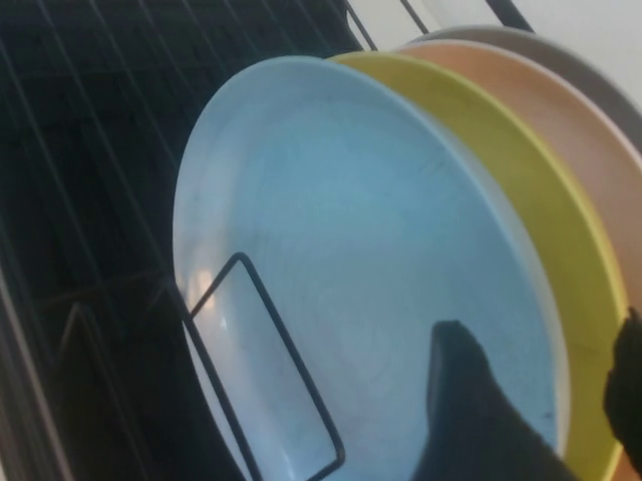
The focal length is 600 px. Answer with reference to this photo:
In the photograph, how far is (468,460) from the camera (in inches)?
2.69

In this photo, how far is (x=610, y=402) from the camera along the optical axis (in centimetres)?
12.0

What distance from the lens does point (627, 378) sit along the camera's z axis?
113mm

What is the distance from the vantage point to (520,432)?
75 mm

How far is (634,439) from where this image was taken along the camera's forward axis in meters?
0.111

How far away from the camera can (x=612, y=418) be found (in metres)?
0.119

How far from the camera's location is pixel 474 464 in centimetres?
6.8

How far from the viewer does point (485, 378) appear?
0.090 m
